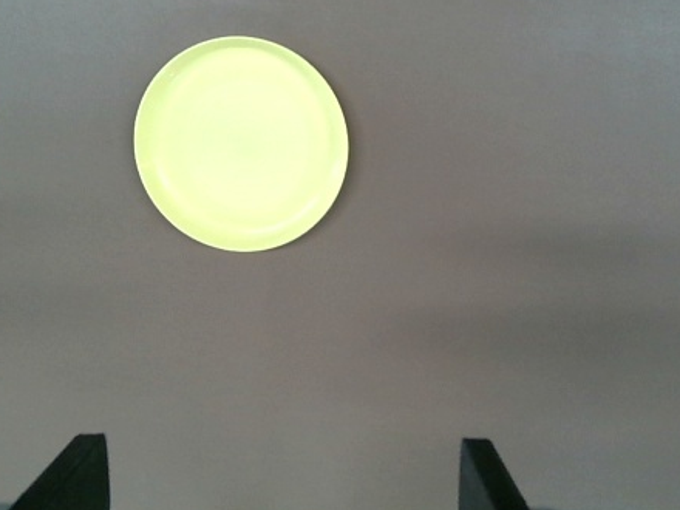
### How far left or right of the fingertips is the yellow plate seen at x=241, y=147?
Left by 64mm.

### How deep is the yellow plate relative to the fingertips, in the gripper's pointing direction?
About 381mm.

